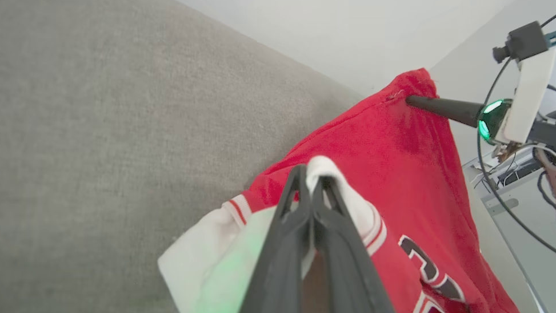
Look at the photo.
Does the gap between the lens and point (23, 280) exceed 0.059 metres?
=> Yes
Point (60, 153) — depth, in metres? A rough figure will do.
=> 0.16 metres
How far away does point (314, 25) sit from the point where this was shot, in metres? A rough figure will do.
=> 0.55 metres
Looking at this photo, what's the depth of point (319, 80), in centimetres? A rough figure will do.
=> 37 centimetres
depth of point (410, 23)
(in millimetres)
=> 574 millimetres
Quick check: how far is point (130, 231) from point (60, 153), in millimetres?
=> 57 millimetres
